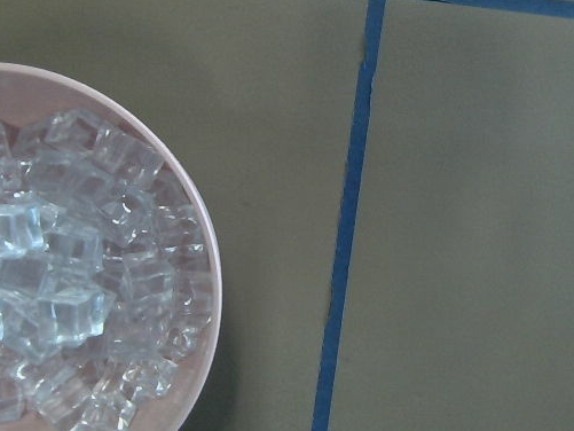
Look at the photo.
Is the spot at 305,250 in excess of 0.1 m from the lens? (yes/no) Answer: yes
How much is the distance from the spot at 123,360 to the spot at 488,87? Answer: about 0.258 m
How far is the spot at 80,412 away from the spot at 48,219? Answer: about 0.104 m
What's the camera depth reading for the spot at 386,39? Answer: about 0.312 m
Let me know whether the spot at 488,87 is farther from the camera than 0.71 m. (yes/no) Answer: no
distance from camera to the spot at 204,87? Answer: about 0.324 m
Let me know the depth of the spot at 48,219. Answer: about 0.277 m
